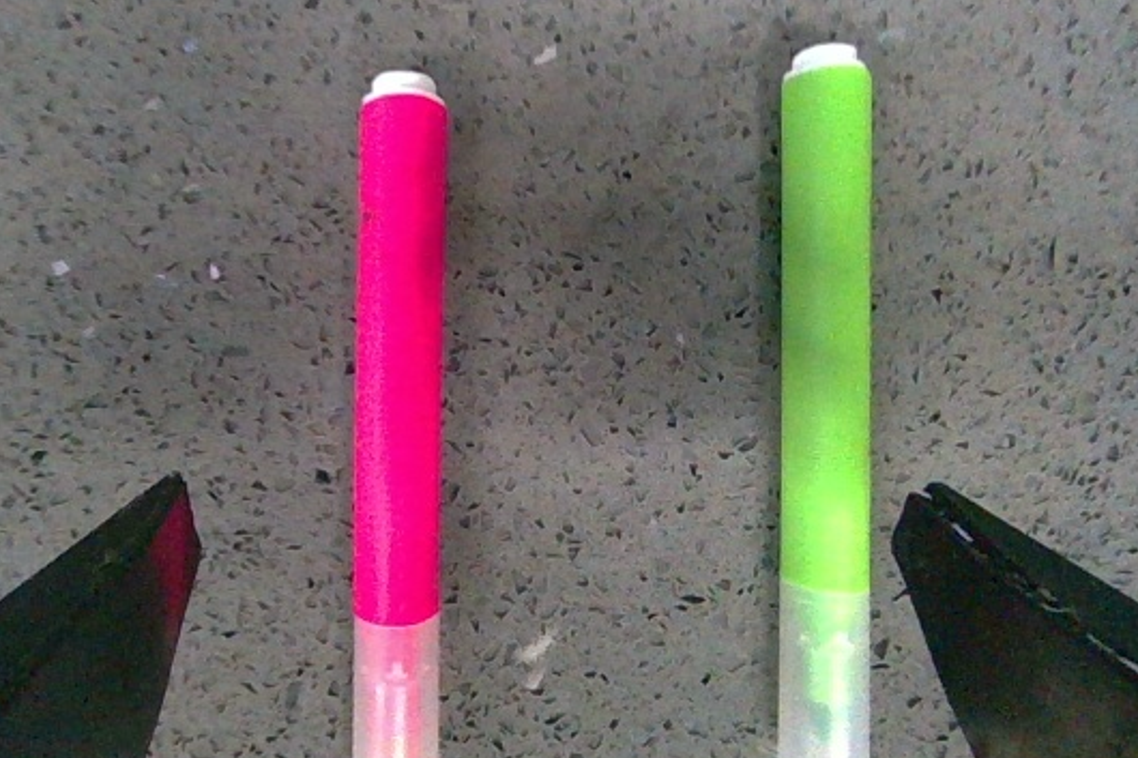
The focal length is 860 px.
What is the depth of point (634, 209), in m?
0.165
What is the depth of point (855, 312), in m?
0.150
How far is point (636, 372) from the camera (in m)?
0.162
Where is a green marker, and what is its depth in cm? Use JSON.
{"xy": [825, 445], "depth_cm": 14.8}
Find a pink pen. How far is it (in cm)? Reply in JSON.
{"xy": [404, 121], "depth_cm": 15.2}
